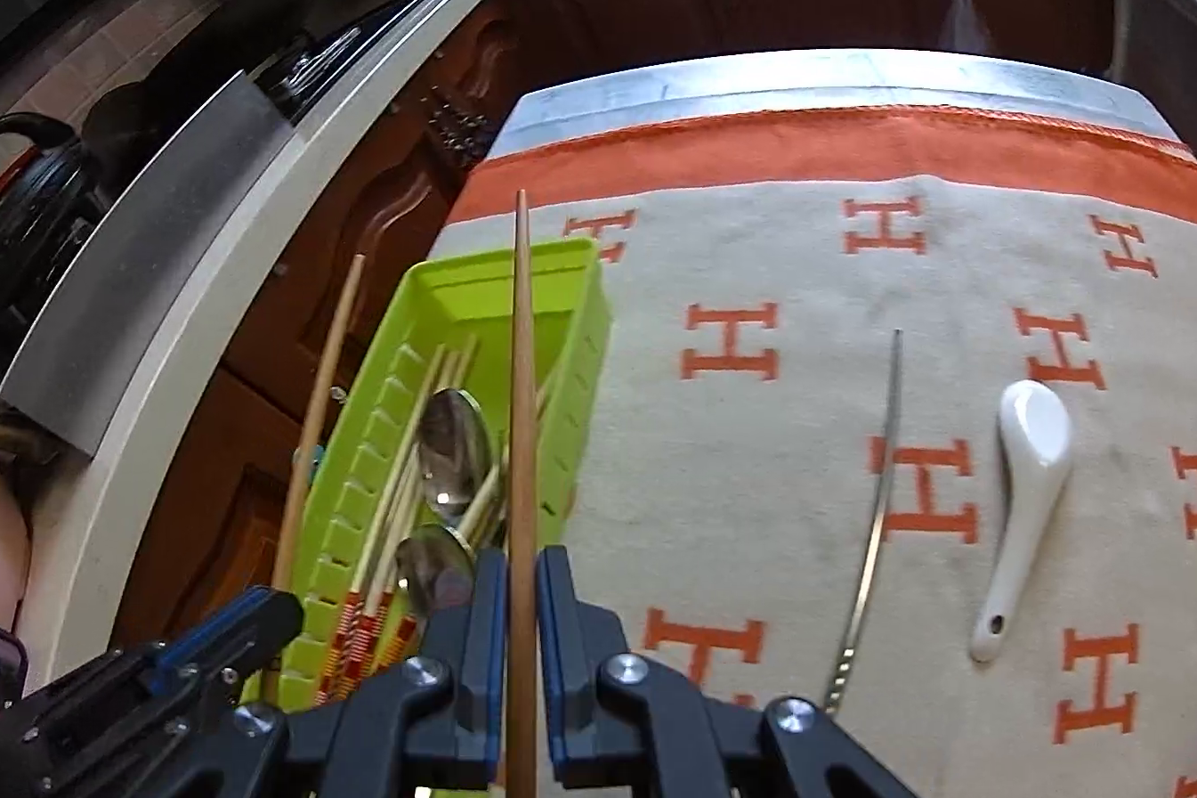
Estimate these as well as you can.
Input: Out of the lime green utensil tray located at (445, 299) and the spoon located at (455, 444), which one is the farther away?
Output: My answer is the lime green utensil tray.
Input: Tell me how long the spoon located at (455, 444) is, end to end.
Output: Somewhere around 6.0 cm.
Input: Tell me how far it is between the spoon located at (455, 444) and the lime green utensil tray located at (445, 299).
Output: Close to 10.7 cm.
